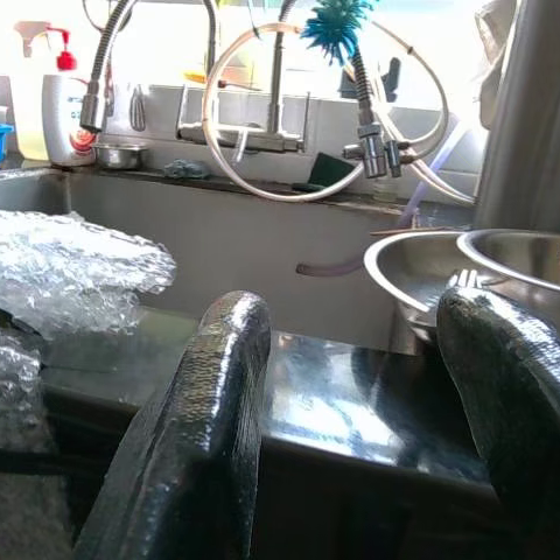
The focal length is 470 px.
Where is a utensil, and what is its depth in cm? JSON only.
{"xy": [113, 156], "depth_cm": 69.4}
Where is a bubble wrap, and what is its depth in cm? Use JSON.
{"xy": [64, 273], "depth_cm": 19.4}
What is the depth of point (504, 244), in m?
0.262
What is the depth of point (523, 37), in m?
0.357
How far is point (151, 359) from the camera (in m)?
0.192
